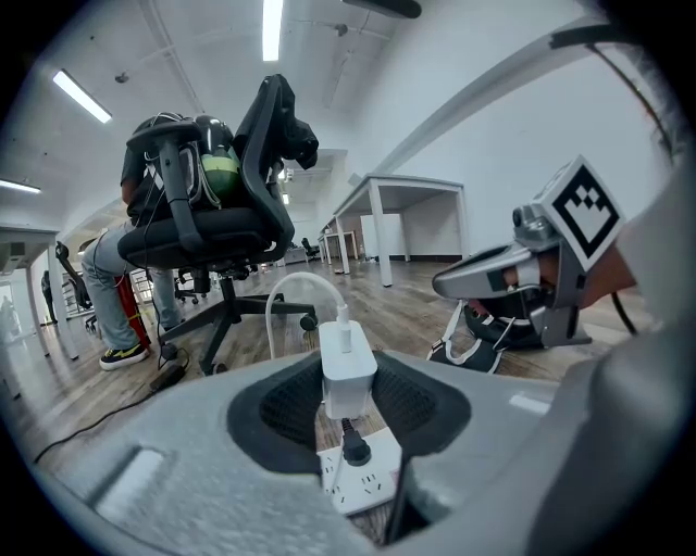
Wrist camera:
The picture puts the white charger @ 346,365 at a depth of 8.5 centimeters.
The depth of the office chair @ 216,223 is 36.0 centimeters.
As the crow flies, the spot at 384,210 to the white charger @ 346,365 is 209.7 centimeters.
